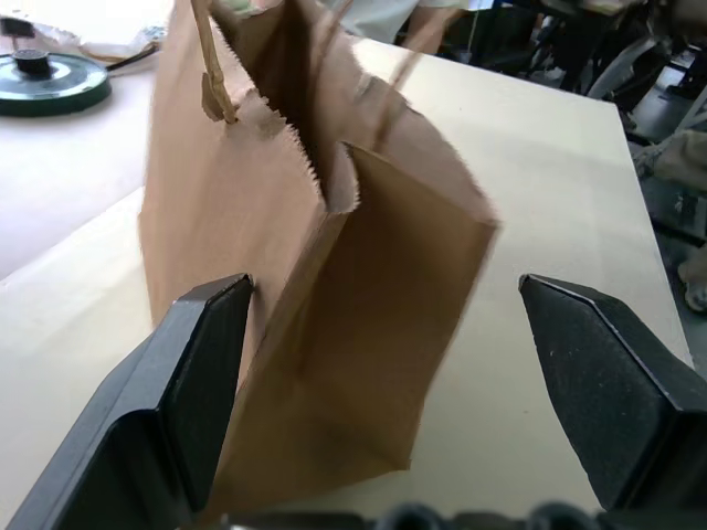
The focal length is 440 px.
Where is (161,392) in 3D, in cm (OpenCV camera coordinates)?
(-2.6, 1.8, 6.1)

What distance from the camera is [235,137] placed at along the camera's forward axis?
0.12m

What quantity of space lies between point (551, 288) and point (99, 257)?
258mm

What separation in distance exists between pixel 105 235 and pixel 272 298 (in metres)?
0.23

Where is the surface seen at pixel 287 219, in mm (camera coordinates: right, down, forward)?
(-13, -10, 92)

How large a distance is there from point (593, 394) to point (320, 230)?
0.06 metres

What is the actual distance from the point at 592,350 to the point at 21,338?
249mm

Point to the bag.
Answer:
[330, 265]

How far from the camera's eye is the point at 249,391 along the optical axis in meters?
0.10

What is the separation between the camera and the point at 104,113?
392 millimetres

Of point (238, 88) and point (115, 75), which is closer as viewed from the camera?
point (238, 88)

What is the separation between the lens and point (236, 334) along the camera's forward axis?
0.09 meters

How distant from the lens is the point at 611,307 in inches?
3.04

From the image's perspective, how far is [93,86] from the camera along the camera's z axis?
1.294ft

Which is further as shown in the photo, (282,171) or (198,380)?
(282,171)

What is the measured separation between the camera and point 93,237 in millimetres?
273

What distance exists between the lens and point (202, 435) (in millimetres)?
72
